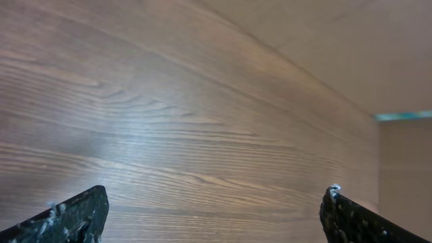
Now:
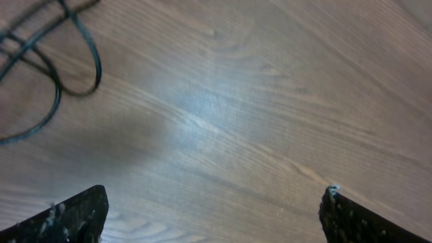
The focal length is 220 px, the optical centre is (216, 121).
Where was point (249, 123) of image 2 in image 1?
[148, 152]
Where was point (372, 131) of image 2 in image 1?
[255, 134]
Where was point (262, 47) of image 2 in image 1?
[146, 87]
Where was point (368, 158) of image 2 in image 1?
[257, 155]
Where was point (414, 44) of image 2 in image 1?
[269, 63]
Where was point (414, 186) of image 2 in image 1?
[296, 166]
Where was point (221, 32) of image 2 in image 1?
[105, 82]
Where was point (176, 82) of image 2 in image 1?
[69, 133]
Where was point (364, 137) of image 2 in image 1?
[249, 139]
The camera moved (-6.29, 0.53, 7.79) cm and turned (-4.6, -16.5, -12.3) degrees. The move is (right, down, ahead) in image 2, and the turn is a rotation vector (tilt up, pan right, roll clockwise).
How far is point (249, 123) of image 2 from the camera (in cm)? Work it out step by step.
Match in image 1: (148, 152)
Lens distortion: small
Corrected for the turn = (148, 152) rotated by (4.6, 16.5, 12.3) degrees = (210, 125)
Parallax in x = 210 - 249 = -39 px
Pixels from centre = 210 - 216 = -6 px
Depth = (focal length · move right - pixels from centre · move ahead) / parallax = (220 · (-6.29) - (-6) · 7.79) / (-39) = (-1383.8 - (-46.74)) / (-39) = -1337.06 / (-39) = 34.3 cm
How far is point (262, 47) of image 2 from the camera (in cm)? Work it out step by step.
Match in image 1: (146, 87)
Lens distortion: small
Corrected for the turn = (146, 87) rotated by (4.6, 16.5, 12.3) degrees = (221, 63)
Parallax in x = 221 - 262 = -41 px
Pixels from centre = 221 - 216 = 5 px
Depth = (focal length · move right - pixels from centre · move ahead) / parallax = (220 · (-6.29) - 5 · 7.79) / (-41) = (-1383.8 - 38.95) / (-41) = -1422.75 / (-41) = 34.7 cm
